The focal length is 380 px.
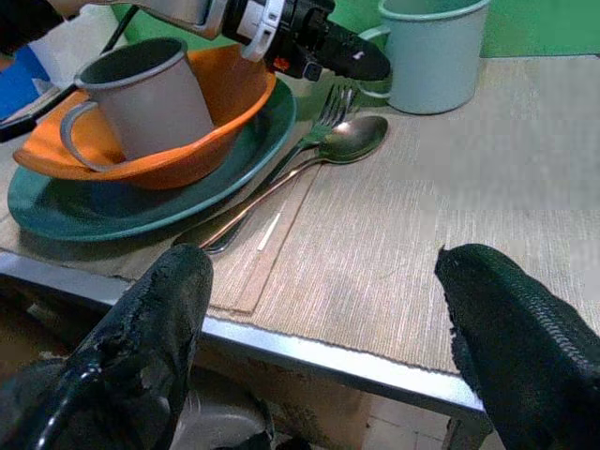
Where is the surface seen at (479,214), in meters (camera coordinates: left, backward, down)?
(-0.107, -0.229, -0.005)

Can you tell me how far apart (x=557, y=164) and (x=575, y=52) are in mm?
171

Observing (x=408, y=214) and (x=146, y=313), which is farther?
(x=408, y=214)

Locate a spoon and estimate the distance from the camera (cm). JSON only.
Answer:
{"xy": [352, 141], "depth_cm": 30.1}

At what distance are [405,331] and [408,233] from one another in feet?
0.211

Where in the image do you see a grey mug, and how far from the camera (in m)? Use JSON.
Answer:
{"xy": [154, 98], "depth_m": 0.260}

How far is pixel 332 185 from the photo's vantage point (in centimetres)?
26.7

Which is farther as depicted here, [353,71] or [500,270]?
[353,71]

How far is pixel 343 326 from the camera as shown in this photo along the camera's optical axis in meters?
0.189

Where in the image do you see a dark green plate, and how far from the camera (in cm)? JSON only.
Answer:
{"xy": [141, 211], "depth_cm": 28.3}

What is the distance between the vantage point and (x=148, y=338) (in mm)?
65

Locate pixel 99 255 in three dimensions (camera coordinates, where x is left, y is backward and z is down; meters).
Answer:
(0.139, -0.260, 0.023)

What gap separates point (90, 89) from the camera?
0.244 m

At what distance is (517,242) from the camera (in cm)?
21.0

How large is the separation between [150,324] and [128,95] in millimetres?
226

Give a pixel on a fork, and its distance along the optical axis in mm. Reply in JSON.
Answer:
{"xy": [323, 128], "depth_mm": 317}

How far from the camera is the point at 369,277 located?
0.208 metres

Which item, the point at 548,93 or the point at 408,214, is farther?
the point at 548,93

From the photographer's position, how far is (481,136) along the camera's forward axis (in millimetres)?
282

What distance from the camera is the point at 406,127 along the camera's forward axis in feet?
0.997

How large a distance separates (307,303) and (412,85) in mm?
197
